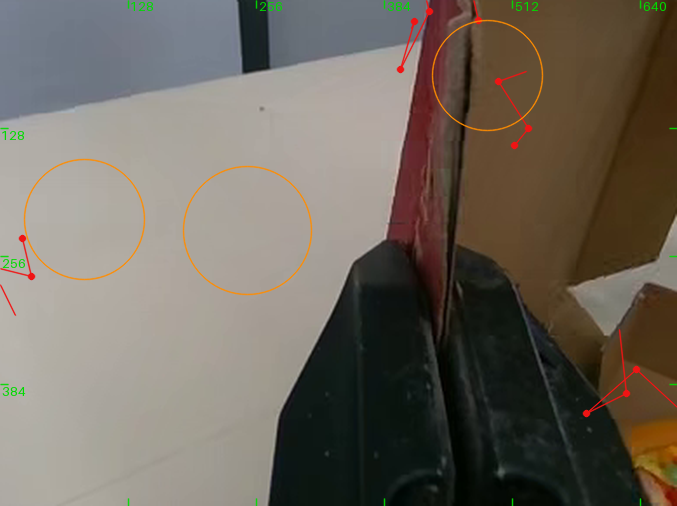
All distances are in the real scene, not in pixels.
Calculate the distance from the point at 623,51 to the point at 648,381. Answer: 16.1 centimetres.
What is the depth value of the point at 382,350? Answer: 6.7 centimetres.
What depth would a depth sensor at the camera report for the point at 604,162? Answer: 27.4 centimetres.
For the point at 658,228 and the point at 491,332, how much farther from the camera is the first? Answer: 24.5 centimetres.
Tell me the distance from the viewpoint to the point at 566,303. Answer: 31.3 centimetres.
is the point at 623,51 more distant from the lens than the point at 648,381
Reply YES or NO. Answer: NO.
